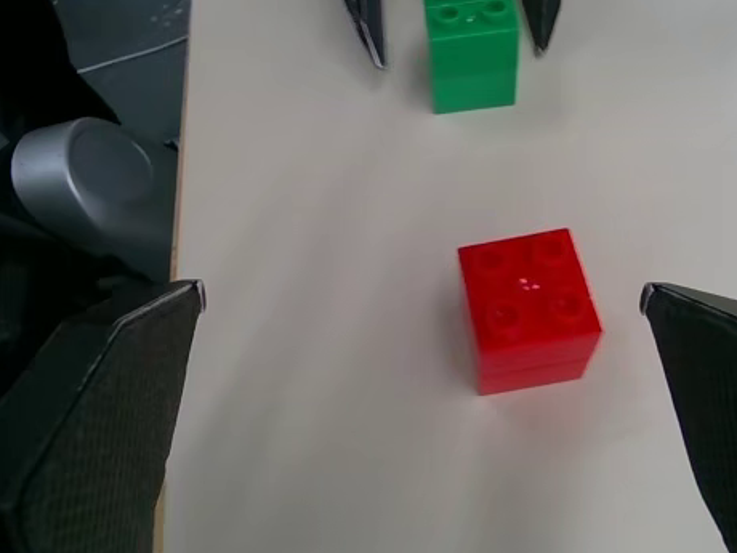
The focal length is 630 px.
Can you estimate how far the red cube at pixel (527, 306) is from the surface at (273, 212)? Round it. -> around 0.11m
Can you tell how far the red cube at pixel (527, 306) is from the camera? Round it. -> around 0.16m
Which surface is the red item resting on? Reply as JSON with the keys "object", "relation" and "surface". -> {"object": "red block", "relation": "on", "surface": "pale tabletop"}
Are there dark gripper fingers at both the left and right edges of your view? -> Yes, on both sides.
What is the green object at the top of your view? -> It is a green toy building block with round studs on top.
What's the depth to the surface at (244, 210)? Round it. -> around 0.24m
